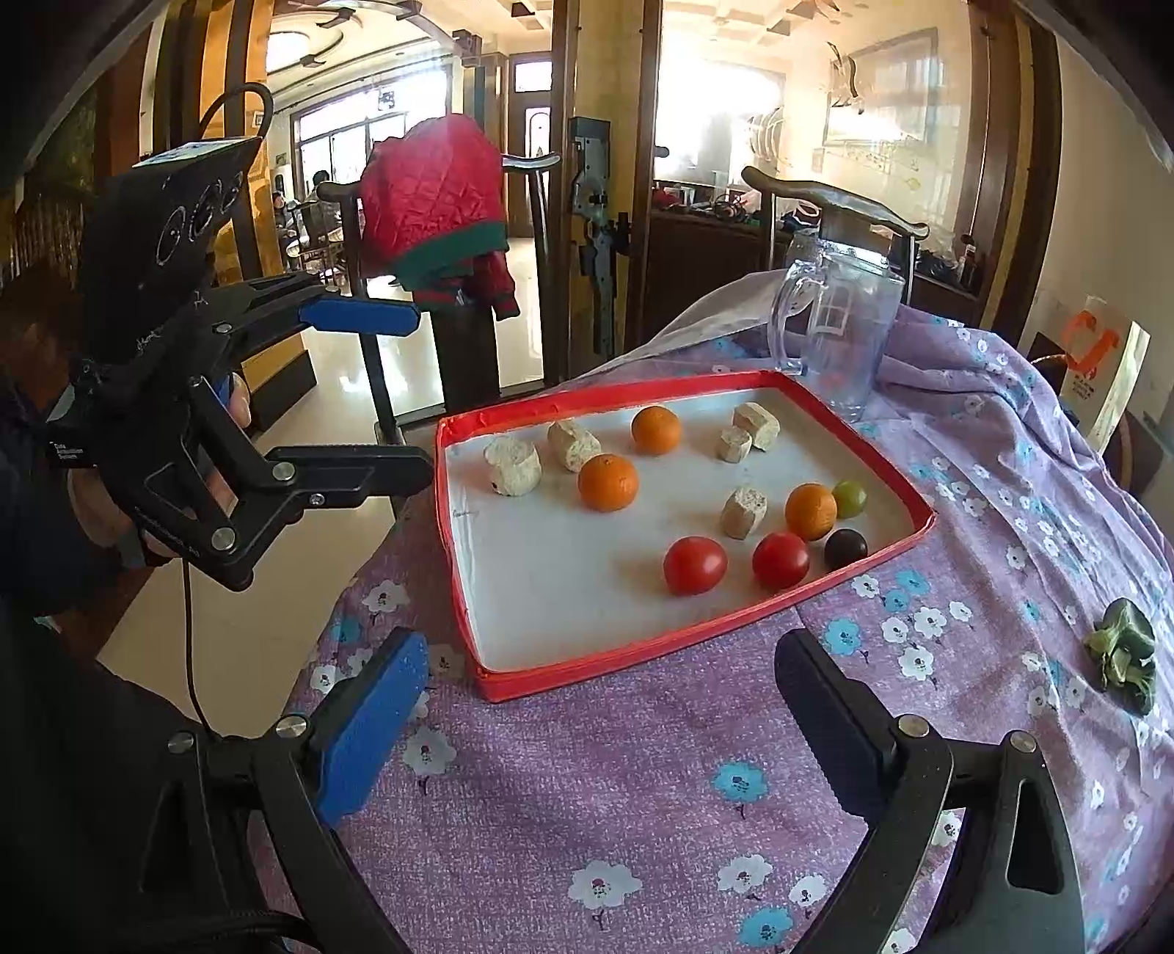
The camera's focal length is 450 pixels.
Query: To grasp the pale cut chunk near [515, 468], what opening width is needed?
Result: About 32 millimeters, judging by the image.
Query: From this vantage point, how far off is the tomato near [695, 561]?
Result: Around 222 millimeters.
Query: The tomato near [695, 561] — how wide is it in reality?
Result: That'd be about 33 millimeters.
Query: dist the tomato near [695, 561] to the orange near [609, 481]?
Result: It's about 74 millimeters.
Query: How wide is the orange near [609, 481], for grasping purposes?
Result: About 36 millimeters across.
